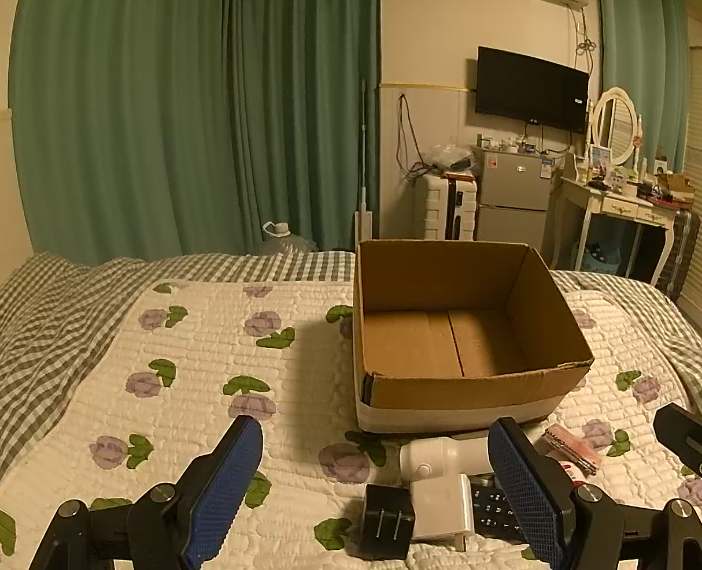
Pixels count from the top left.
Operator: Is the white charger located at (442, 513) farther from the camera than the point at (634, 383), or is it the other way around?
Robot: point at (634, 383)
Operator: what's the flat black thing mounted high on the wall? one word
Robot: TV
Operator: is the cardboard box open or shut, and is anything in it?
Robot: It's open at the top and looks empty inside.
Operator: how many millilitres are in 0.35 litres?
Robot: 0.35 litres is 350 millilitres.
Operator: What's the camera depth reading for the empty cardboard box located at (468, 389), in metres? No need to be exact. Digits only.
Robot: 0.26
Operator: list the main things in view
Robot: A cardboard box, chargers and other small items on a bed, gripper fingers, curtains, a suitcase, a fridge, a wall-mounted TV and a dressing table with a mirror.
